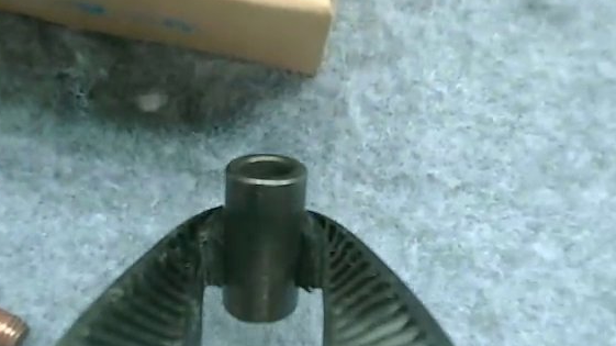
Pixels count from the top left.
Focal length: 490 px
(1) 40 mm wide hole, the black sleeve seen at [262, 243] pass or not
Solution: yes
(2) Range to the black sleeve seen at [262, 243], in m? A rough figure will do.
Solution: 0.11 m
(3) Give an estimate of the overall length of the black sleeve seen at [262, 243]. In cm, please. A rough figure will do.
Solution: 4 cm
